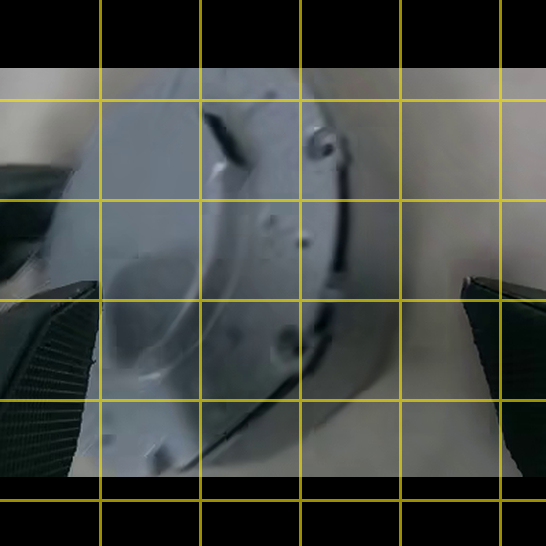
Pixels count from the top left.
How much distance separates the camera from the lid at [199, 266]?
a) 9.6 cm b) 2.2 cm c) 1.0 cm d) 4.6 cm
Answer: a
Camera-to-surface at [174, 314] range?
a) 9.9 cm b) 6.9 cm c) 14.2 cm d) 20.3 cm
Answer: a
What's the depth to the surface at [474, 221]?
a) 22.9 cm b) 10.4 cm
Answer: b
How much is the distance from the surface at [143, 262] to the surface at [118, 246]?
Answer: 1.0 cm.
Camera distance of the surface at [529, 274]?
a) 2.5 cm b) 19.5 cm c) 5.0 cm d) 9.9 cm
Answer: d
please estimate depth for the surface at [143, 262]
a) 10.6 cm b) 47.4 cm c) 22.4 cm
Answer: a
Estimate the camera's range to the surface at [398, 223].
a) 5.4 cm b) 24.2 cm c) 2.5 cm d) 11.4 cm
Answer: d
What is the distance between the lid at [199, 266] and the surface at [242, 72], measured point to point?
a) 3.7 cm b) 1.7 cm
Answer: a
